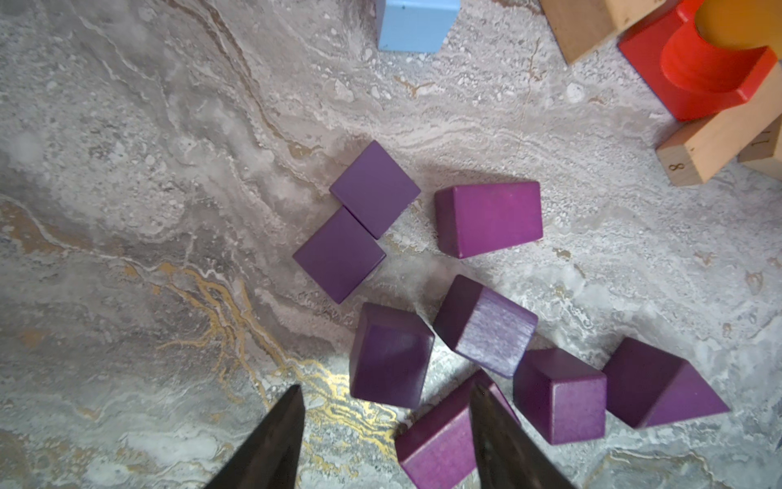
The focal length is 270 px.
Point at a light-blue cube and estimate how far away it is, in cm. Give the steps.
Pixel: (414, 23)
Edges: (376, 26), (451, 26)
Apparent size = 451 − 376 = 75 px
Real size ≈ 3.2 cm
Depth = focal length × real size / apparent size = 270 × 3.2 / 75 = 11.5 cm
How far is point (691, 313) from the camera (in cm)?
16.9
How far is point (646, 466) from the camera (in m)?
0.170
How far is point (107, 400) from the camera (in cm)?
12.4
